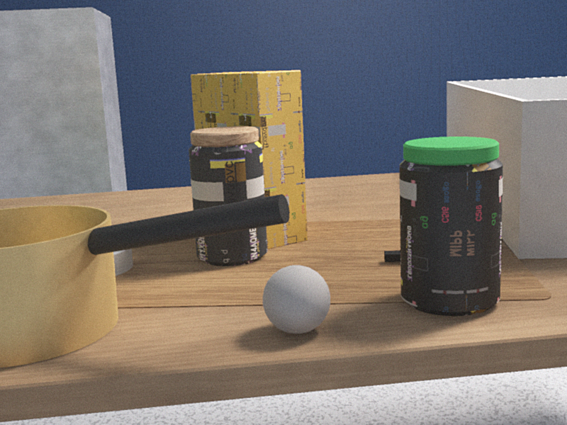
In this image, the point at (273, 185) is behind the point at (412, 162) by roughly 24 centimeters.
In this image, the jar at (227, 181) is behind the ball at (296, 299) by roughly 20 centimeters.
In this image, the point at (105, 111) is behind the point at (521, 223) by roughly 98 centimeters.
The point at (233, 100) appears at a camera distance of 85 centimeters.
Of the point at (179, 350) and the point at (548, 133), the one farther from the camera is the point at (548, 133).
